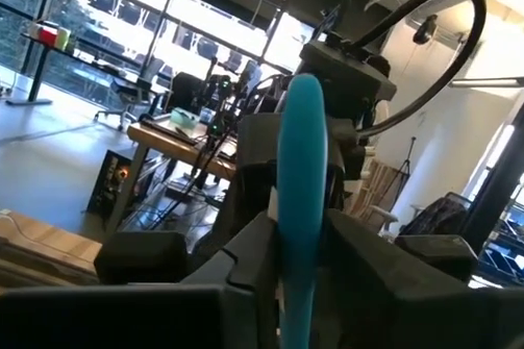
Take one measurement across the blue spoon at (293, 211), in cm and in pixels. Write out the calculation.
Physical span ~ 1.2 cm
Endpoints: (277, 211), (323, 212)
Apparent span = sqrt((323 - 277)**2 + (212 - 211)**2) = 46 px
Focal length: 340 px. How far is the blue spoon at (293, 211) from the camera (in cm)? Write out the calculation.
Distance = focal length * physical span / apparent span = 340 * 1.2 / 46 = 8.9 cm
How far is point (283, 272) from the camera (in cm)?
9.3
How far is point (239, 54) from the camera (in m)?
4.481
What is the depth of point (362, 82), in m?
0.204
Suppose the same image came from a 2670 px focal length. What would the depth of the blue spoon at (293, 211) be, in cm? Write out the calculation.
Distance = focal length * physical span / apparent span = 2670 * 1.2 / 46 = 69.7 cm
